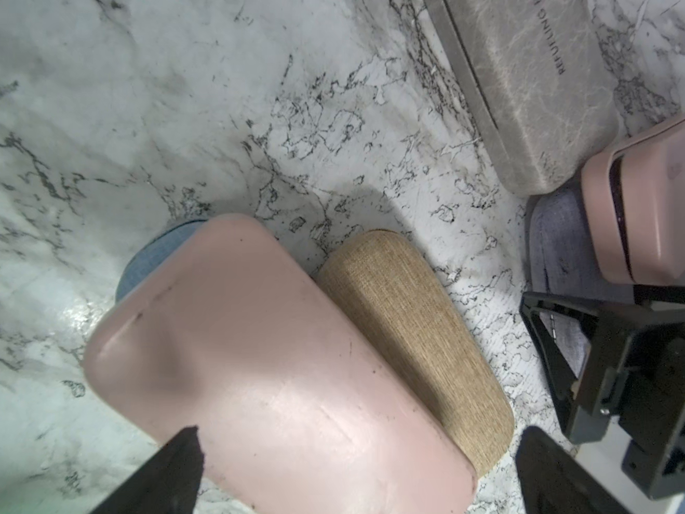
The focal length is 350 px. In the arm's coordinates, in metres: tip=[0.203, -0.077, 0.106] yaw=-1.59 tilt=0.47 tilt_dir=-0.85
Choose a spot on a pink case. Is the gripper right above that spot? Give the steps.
Pink case: pixel (653, 200)
Where the gripper would land: (321, 385)
Offset right in the image ≈ 0.161 m
Offset up in the image ≈ 0.058 m
Image right, in the arm's axes = (cos(yaw), sin(yaw)) = (cos(-1.59), sin(-1.59)) = (-0.019, -1.000)
Image up, in the arm's axes = (-sin(yaw), cos(yaw)) = (1.000, -0.019)
Move = offset right × image right + offset up × image up = 0.161 × (-0.019, -1.000) + 0.058 × (1.000, -0.019) = (0.055, -0.162) m
New position = tip + move = (0.203, -0.077) + (0.055, -0.162) = (0.258, -0.239) m
Distance to move = √(0.055² + (-0.162)²) = 0.171 m
Lined up (within 0.02 m)? 0.171 ≥ 0.02, so no
